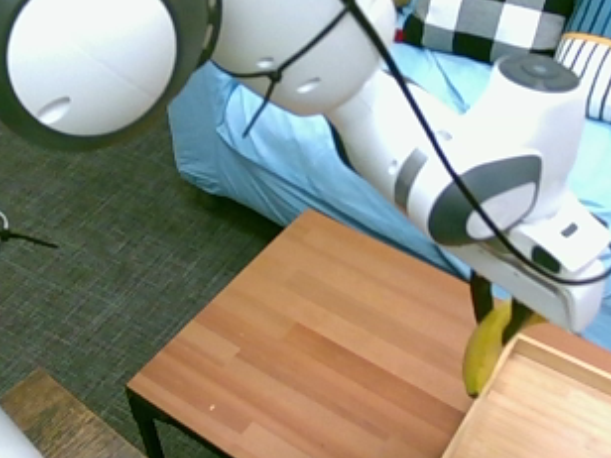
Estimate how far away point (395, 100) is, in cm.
70.2
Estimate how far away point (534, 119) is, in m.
0.649
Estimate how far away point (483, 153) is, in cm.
64.5
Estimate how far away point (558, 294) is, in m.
0.772
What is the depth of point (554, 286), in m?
0.774
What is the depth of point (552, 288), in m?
0.777
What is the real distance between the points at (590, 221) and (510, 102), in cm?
16.8
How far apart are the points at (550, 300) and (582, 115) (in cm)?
19.8
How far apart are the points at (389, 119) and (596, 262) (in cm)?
24.3
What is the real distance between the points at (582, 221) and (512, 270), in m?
0.091
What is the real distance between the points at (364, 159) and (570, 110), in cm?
17.8
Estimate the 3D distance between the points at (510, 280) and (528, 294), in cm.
2.3
